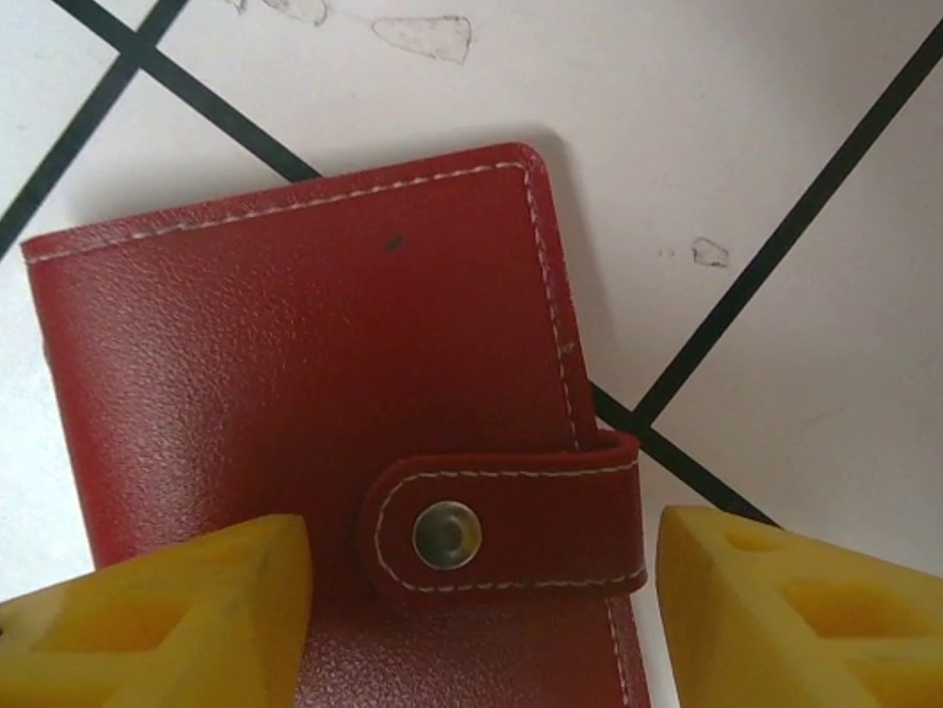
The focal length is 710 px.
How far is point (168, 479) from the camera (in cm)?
9.8
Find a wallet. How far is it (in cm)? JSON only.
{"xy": [289, 335], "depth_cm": 9.8}
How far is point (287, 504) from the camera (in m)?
0.10
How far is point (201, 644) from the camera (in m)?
0.06
